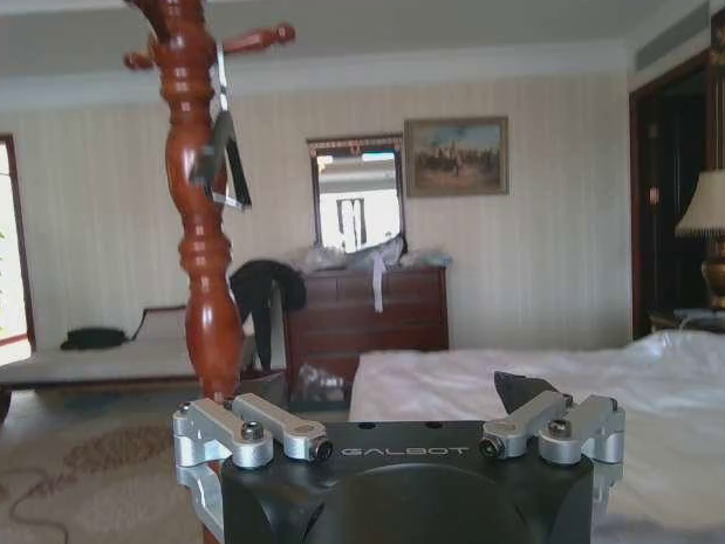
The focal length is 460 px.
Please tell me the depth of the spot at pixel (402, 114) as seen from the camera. I'd say 12.0 feet.
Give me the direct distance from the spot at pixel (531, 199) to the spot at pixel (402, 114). It's about 4.1 feet.
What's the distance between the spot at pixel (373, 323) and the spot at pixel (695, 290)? approx 8.0 feet
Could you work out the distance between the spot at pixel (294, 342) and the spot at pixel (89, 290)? About 6.1 feet.
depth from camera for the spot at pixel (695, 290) I'd estimate 11.3 feet.
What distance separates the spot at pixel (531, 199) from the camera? Close to 12.1 feet.
